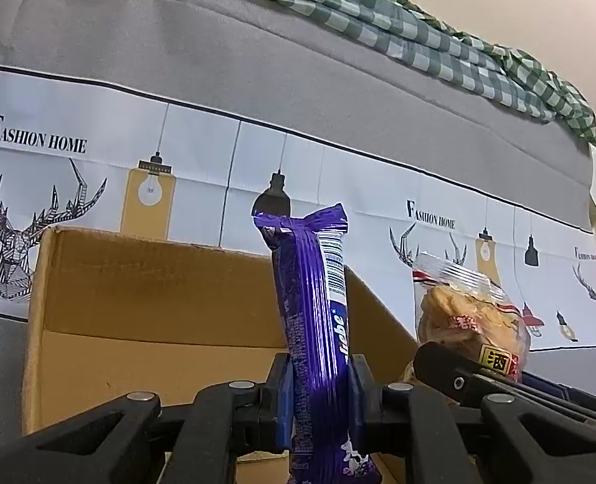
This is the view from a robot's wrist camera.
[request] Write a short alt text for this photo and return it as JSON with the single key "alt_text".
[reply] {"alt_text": "A black gripper holds a slim purple packet upright in front of an open cardboard box, with a bag of snacks to the right and a printed fabric backdrop behind."}
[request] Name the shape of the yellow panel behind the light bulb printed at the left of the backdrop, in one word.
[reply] Rectangle
[request] depth check: the spot seen at [149, 43] vs the purple wrapper seen at [314, 330], which is farther
[reply] spot seen at [149, 43]
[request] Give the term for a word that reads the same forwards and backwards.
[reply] A palindrome
[request] Is pixel [63, 124] farther from the camera than pixel [588, 180], or is it the other way around?
[reply] pixel [588, 180]
[request] In this picture, how far from the camera is the cardboard box seen at [136, 311]? In centimeters, please. Round it.
[reply] 38
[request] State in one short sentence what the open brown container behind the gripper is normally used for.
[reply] It is normally used for storing or shipping goods.
[request] the depth at pixel [314, 134]? In centimeters, please. Round it.
[reply] 65
